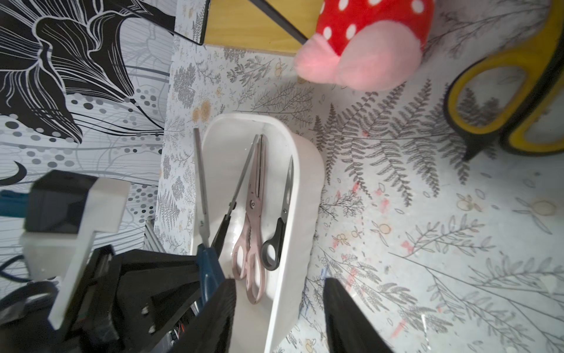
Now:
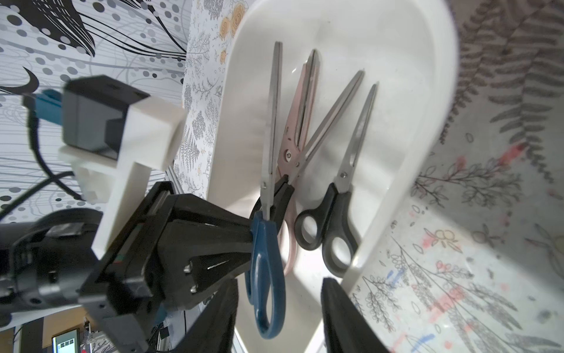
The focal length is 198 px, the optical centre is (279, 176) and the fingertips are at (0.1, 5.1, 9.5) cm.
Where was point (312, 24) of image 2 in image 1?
[259, 123]
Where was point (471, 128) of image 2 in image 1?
[338, 175]
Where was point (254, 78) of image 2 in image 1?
[221, 155]
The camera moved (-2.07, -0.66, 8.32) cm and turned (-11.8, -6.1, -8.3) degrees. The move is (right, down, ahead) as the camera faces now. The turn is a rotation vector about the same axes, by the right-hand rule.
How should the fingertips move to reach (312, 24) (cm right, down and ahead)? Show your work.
Same point in image 1: (259, 123)
Lens distortion: small, but non-square pixels can throw off triangulation
Depth by eye ≈ 16.0 cm
Right of the camera ≈ 2.7 cm
Down from the camera ≈ -11.5 cm
From the fingertips = (right, down, depth) − fingertips = (2.7, -11.5, 16.0) − (0.1, 5.1, 9.5) = (2.6, -16.6, 6.5) cm
Is that point where the fingertips would close? no
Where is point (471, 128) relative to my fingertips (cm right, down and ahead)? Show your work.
Same point in image 1: (338, 175)
Lens distortion: small
With the camera's turn undone = (338, 175) rotated by (11.8, 6.1, 8.3) degrees = (366, 144)
Shift in x = 366 − 471 = -105 px
Pixels from centre = 366 − 279 = 87 px
Depth = (focal length × move right − pixels from centre × move ahead) ÷ shift = (198 × (-2.07) − 87 × 8.32) ÷ (-105) = (-409.86 − 723.84) ÷ (-105) = -1133.7 ÷ (-105) = 10.8 cm
Right of the camera = (x − centre x) × depth ÷ focal length = (471 − 279) × 10.8 ÷ 198 = 10.5 cm
Down from the camera = (y − centre y) × depth ÷ focal length = (128 − 176) × 10.8 ÷ 198 = -2.6 cm
From the fingertips = (right, down, depth) − fingertips = (10.5, -2.6, 10.8) − (0.1, 5.1, 9.5) = (10.4, -7.7, 1.3) cm
Is that point where the fingertips would close? no
